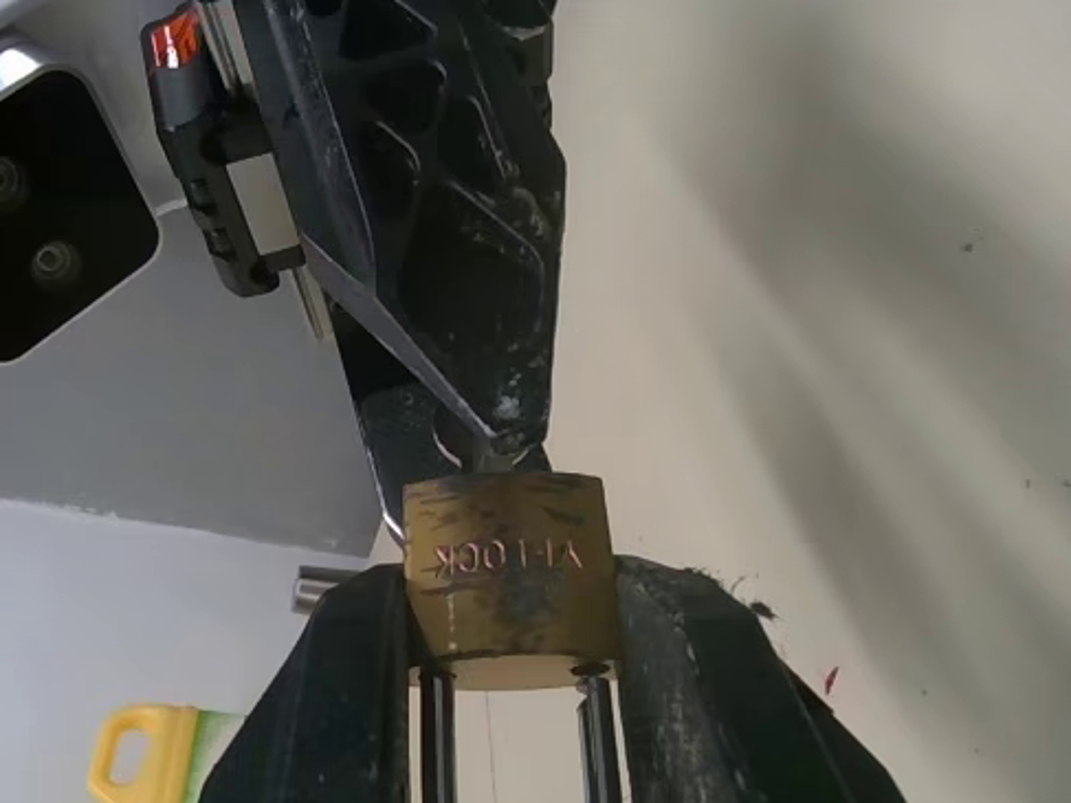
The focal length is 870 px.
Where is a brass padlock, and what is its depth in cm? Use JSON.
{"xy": [509, 553], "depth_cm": 9.3}
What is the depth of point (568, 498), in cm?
9.5
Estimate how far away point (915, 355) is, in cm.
17.6
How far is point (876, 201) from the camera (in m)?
0.20
